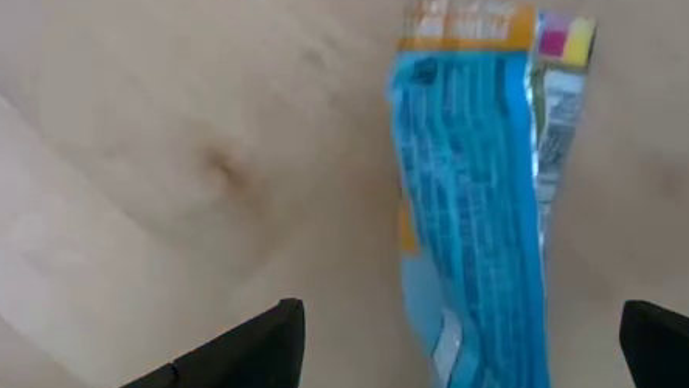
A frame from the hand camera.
<question>To point the jaws dead-on at the blue granola bar @ (477, 292), how much should they move horizontally and vertically in the gripper frame (inches)?</question>
<answer>right by 0.0 / up by 0.4</answer>
